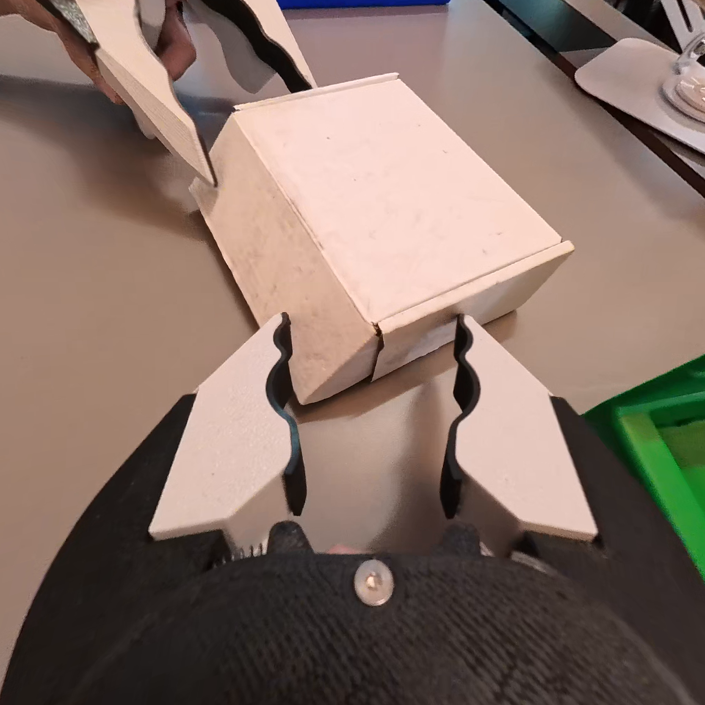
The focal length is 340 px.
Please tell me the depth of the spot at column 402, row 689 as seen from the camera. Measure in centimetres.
4.1 centimetres
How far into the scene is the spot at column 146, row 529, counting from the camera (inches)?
2.5 inches
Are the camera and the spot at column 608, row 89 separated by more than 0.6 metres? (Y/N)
N
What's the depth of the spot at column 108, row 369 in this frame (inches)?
6.7 inches
